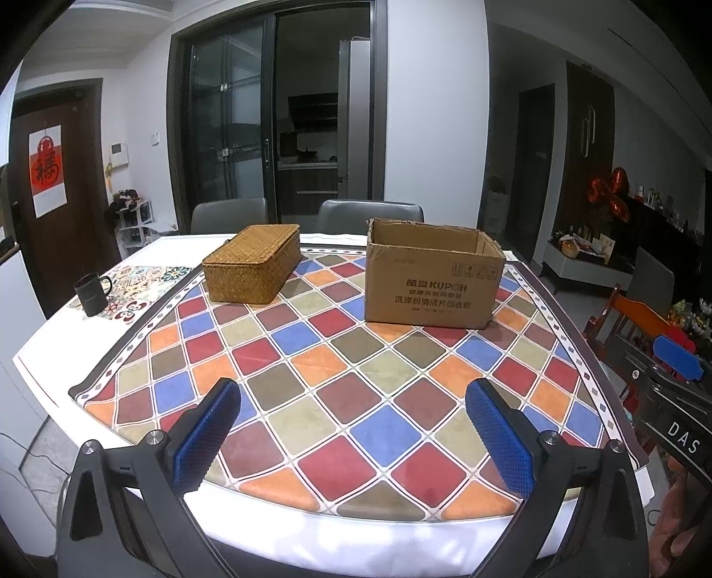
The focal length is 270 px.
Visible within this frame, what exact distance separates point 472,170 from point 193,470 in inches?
67.03

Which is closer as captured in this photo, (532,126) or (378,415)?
(378,415)

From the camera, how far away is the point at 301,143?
11.050ft

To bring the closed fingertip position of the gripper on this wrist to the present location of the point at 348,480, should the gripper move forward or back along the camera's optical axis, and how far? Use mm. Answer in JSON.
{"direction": "forward", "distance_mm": 120}

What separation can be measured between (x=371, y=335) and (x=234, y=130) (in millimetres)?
1803

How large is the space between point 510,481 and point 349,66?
198.4 centimetres

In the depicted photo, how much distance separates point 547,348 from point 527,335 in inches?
2.04

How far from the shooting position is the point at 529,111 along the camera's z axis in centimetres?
220.0

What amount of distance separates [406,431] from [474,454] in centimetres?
9.1

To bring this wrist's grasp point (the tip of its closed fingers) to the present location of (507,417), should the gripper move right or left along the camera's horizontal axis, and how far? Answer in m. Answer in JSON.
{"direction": "right", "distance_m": 0.053}

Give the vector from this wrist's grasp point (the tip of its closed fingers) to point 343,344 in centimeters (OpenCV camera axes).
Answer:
(-1.4, 3.4, 31.3)

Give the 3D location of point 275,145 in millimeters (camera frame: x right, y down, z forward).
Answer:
(-504, -1030, 1532)

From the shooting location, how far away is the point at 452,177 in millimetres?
1395

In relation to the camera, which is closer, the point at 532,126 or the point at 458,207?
the point at 458,207

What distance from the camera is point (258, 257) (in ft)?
1.691

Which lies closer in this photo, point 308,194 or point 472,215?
point 472,215

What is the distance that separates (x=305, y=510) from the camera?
0.714 ft

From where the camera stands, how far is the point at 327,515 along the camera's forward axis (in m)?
0.214

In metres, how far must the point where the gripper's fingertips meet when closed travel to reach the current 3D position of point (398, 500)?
0.204

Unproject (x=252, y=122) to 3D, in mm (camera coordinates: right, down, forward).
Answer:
(-661, -1197, 1443)

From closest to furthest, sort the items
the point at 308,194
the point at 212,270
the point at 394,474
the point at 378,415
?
the point at 394,474 → the point at 378,415 → the point at 212,270 → the point at 308,194

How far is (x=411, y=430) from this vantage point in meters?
0.306

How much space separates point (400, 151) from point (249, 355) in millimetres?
1402

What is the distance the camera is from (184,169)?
1.621 metres

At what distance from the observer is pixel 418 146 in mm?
1331

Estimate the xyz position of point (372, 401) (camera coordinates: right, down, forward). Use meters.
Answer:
(0.027, 0.131, 0.347)

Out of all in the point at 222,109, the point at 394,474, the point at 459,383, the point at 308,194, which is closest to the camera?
the point at 394,474
